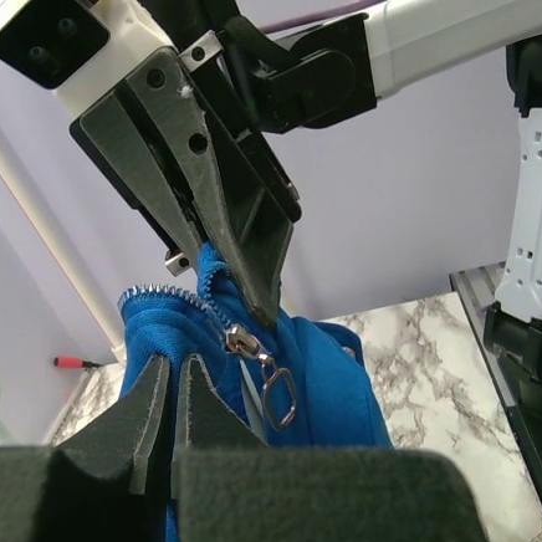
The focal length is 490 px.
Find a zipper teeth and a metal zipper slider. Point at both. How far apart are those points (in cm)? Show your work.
Zipper teeth: pixel (189, 298), depth: about 16.3 cm
Metal zipper slider: pixel (241, 342), depth: about 17.6 cm
Offset in the image plane: about 2.4 cm
Depth offset = 17.6 - 16.3 = 1.3 cm
Distance = sqrt(offset in the image plane^2 + depth offset^2) = sqrt(2.4^2 + 1.3^2) = 2.7 cm
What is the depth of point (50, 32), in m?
0.204
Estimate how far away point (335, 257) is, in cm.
83.0
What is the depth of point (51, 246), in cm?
86.8
